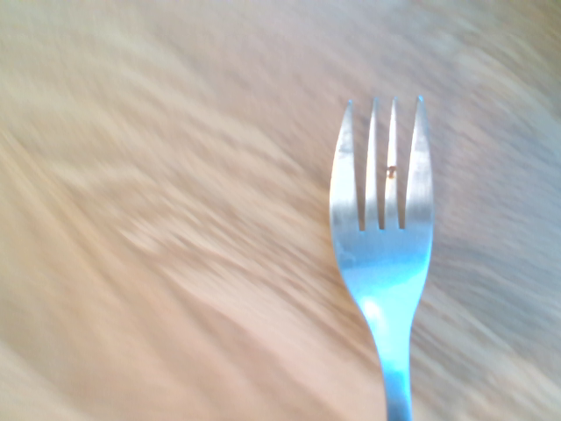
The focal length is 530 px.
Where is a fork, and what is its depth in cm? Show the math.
Position in the image: (382, 263)
Endpoints: (336, 258), (429, 258)
Size in the image = 429 - 336 = 93 px
Real size ≈ 2.7 cm
Distance = focal length × real size / size in the image = 530 × 2.7 / 93 = 15.4 cm
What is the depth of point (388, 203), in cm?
16.0
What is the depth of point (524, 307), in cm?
16.0
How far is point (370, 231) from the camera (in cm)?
15.8
